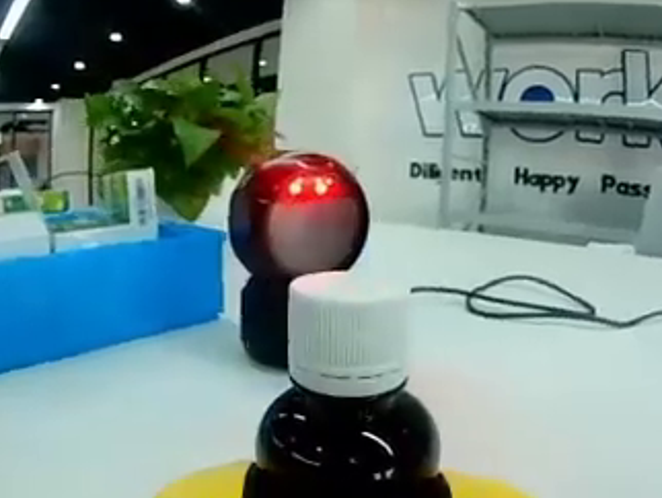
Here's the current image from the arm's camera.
how much deeper in the frame is the spot at pixel 640,210 than the spot at pixel 249,235 Answer: 167cm
Tell me the distance between the camera and the spot at pixel 29,122. Answer: 498cm
Could you check if the spot at pixel 253,182 is closer to the camera than 11cm? Reply YES or NO. Answer: NO
What's the depth to the spot at pixel 531,212? Answer: 235cm
Is it more than 170cm from the camera to the spot at pixel 420,217? Reply YES or NO. Answer: YES
What's the camera's distance to the spot at pixel 17,264? Answer: 24cm
How far is the spot at pixel 420,217 to the spot at pixel 253,182? Answer: 259cm
